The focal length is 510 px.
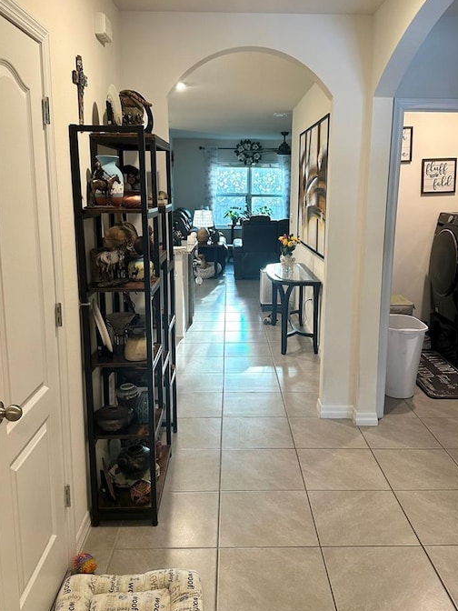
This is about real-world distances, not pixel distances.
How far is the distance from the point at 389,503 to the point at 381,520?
149mm

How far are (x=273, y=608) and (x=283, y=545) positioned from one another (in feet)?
1.12

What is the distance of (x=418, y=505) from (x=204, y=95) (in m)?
4.73

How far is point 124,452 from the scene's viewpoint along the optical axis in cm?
253

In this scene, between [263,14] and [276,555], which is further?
[263,14]

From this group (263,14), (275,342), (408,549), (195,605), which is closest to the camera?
(195,605)

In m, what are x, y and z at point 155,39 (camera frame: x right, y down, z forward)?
(-0.42, -1.51, 2.82)

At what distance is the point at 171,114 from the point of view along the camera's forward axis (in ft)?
22.9

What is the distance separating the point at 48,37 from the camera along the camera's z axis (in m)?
1.74

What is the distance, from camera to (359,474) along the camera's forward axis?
2.75 m

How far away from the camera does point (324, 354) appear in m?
3.32

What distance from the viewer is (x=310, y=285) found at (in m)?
4.69

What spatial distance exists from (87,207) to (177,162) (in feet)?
29.2

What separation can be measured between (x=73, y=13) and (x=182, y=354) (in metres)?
3.17

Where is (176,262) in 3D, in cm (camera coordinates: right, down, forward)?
(-52, -43, 502)

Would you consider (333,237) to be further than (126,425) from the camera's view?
Yes

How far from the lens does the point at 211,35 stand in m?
2.83

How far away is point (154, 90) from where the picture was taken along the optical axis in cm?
286

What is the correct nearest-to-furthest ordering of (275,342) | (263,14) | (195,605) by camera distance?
(195,605) → (263,14) → (275,342)

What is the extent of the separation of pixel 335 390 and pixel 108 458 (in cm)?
153

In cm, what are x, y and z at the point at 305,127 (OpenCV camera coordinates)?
(83, -193, 537)

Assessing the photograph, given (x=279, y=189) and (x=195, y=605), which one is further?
(x=279, y=189)

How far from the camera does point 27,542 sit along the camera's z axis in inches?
65.4
